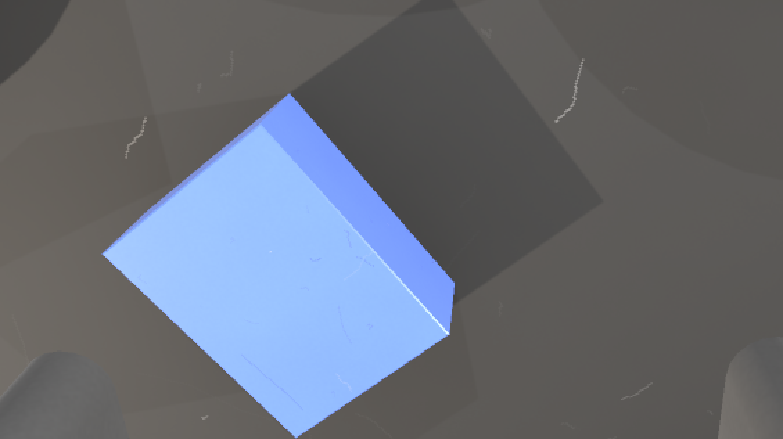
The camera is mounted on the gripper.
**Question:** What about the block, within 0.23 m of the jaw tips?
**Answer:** yes

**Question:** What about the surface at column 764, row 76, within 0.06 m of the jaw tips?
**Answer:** no

